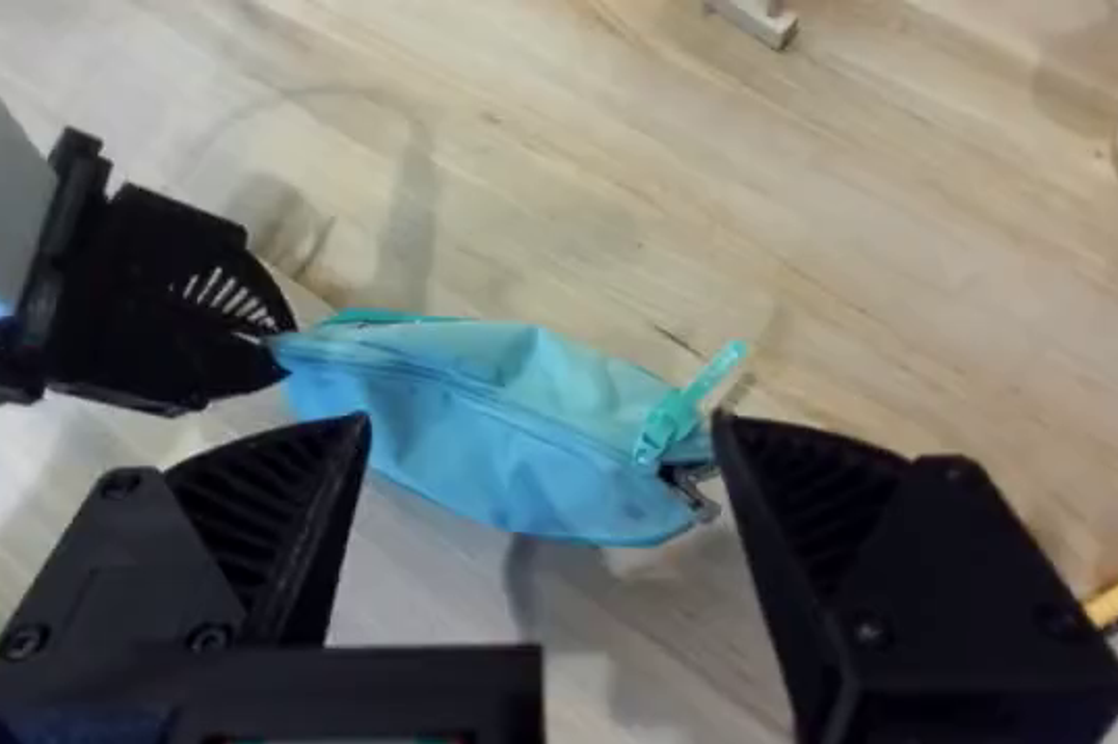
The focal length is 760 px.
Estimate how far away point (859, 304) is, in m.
0.390
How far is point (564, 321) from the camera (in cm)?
41.9
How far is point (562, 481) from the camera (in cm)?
33.9
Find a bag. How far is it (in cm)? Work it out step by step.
Pixel: (478, 416)
Endpoints: (490, 525), (509, 322)
Size in the image = sqrt((509 - 490)^2 + (525 - 322)^2) = 204 px
True size: about 9.9 cm
Depth = focal length * true size / size in the image = 760 * 9.9 / 204 = 36.9 cm
